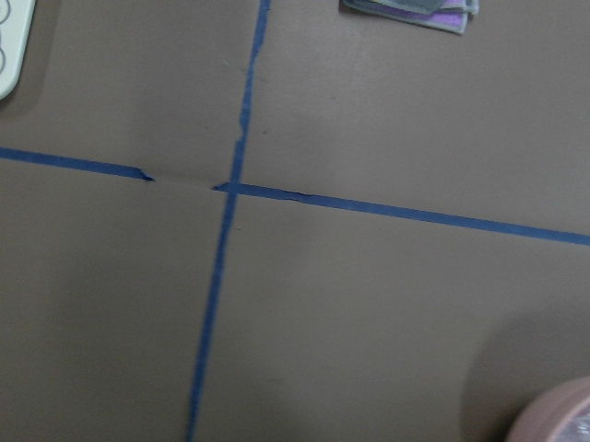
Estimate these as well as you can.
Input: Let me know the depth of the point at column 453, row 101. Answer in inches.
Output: 16.8 in
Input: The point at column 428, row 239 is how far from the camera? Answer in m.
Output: 0.416 m
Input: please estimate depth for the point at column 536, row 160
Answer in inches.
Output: 17.0 in
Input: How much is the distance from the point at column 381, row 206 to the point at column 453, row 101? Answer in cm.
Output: 13.0 cm
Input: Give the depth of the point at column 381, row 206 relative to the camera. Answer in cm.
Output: 41.4 cm
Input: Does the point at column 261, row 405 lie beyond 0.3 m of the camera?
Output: yes
